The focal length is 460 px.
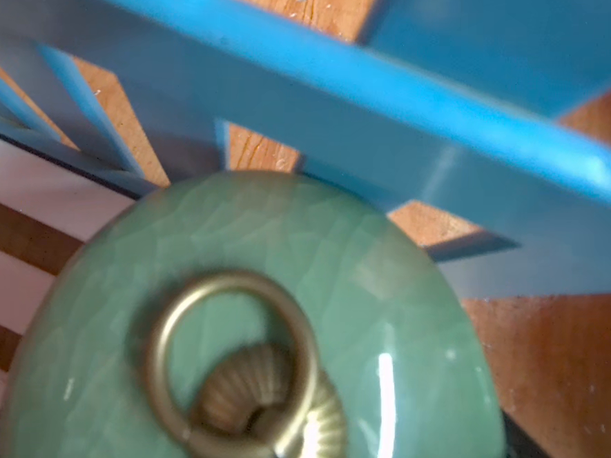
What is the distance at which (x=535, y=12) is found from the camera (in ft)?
0.126

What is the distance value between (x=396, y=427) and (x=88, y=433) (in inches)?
1.59

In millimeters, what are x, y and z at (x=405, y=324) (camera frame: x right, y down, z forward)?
(14, 12, 72)

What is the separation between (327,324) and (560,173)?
1.35 inches

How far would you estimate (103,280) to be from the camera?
2.67 inches

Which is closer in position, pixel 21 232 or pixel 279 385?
pixel 279 385

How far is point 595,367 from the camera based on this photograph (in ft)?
0.665

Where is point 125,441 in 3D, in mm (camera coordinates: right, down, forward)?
(-23, 25, 62)

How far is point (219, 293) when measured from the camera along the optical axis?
0.065 m

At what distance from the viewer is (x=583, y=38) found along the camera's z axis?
4.0cm

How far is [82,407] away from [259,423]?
24mm

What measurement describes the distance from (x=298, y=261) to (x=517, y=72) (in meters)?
0.038

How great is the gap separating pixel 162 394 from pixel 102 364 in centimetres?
1.0

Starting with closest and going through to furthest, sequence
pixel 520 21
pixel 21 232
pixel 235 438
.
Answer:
pixel 520 21 → pixel 235 438 → pixel 21 232

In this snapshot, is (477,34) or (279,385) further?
(279,385)

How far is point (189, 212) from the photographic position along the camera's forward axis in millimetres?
72

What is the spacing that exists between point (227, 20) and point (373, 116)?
18 mm

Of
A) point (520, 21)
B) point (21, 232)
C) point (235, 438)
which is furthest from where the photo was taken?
point (21, 232)

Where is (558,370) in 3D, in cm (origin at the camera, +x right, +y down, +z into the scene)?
(9.4, 4.7, 19.9)

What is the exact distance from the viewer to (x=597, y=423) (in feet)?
0.653

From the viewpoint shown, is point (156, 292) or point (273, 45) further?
point (156, 292)

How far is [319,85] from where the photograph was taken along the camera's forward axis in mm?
46

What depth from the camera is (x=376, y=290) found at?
0.235 feet
